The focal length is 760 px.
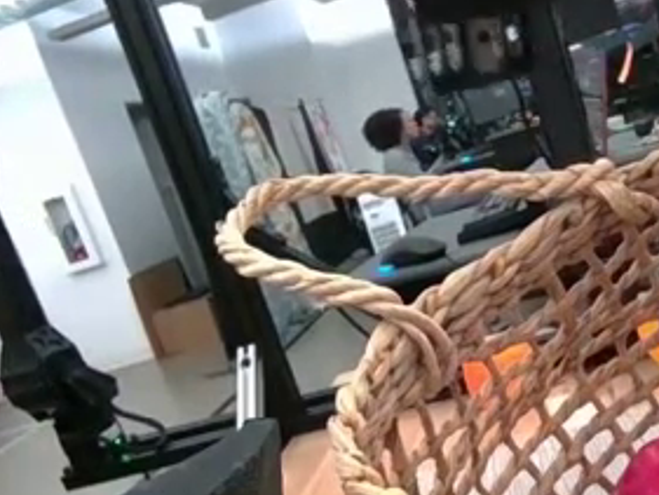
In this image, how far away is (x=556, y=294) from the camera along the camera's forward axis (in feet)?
1.050

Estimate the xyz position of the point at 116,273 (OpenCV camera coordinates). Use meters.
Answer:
(-1.463, 0.195, 5.730)

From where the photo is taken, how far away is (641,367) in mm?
352

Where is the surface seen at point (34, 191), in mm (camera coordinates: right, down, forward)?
(-1976, -366, 5711)

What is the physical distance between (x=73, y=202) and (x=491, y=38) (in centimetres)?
564.7

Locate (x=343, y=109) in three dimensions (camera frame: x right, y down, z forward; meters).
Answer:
(0.116, -0.915, 5.291)

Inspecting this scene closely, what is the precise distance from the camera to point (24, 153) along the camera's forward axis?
5.698 metres

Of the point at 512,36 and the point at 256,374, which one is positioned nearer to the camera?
the point at 512,36

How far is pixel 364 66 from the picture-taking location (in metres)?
5.247

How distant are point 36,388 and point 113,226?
4985mm

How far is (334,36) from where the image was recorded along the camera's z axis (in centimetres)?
527.8

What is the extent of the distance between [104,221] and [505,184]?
562.0 cm

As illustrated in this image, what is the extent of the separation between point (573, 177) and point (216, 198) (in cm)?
52.6

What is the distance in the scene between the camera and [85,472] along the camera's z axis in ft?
2.996

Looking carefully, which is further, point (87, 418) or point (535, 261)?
point (87, 418)

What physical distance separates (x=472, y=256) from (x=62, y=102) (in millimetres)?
5031

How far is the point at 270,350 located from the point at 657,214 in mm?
565

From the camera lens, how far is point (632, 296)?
1.122 ft

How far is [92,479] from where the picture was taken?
0.910 metres

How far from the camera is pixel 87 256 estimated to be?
5716mm
